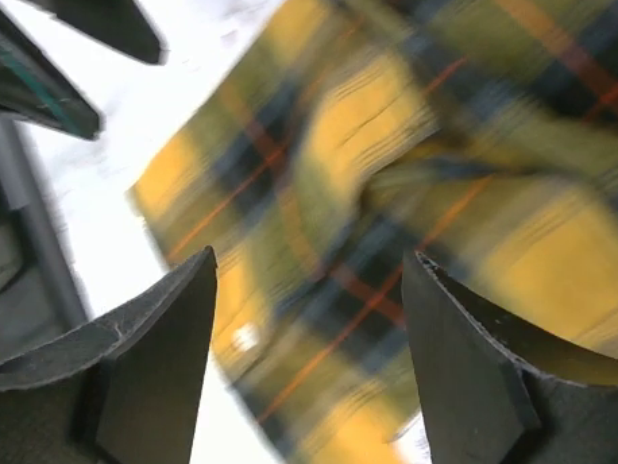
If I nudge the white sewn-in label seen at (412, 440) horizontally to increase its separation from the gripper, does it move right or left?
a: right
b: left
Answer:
a: right
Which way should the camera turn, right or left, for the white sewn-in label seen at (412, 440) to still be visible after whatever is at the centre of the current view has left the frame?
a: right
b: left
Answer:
a: right
